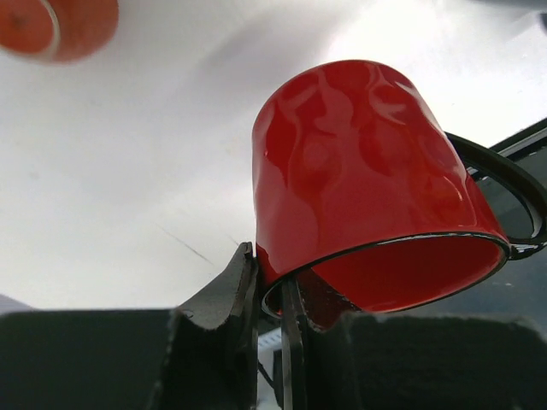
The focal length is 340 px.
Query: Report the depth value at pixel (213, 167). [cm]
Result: 28.2
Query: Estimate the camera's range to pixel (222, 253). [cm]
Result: 35.4
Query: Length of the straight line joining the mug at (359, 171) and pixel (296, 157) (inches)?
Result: 0.9
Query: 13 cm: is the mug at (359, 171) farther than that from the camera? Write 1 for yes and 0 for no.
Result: 0
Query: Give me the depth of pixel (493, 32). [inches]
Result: 9.1
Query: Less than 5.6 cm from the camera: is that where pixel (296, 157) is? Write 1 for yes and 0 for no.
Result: 0
